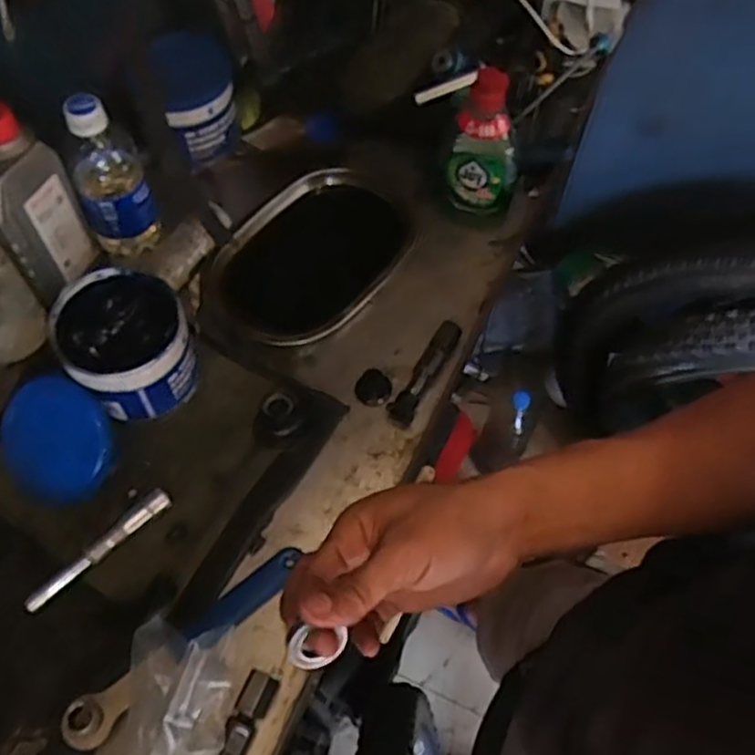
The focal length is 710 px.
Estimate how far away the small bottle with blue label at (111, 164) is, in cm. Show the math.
Endpoints: (79, 92), (137, 255)
Real size ≈ 15.5 cm
Size in pixels = sqrt((137 - 79)^2 + (255 - 92)^2) = 173 px
Depth = focal length * real size / size in pixels = 710 * 15.5 / 173 = 63.6 cm
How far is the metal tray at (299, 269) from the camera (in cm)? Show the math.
Endpoints: (240, 330), (380, 191)
Real size ≈ 18.9 cm
Size in pixels = sqrt((380 - 240)^2 + (330 - 191)^2) = 197 px
Depth = focal length * real size / size in pixels = 710 * 18.9 / 197 = 68.1 cm
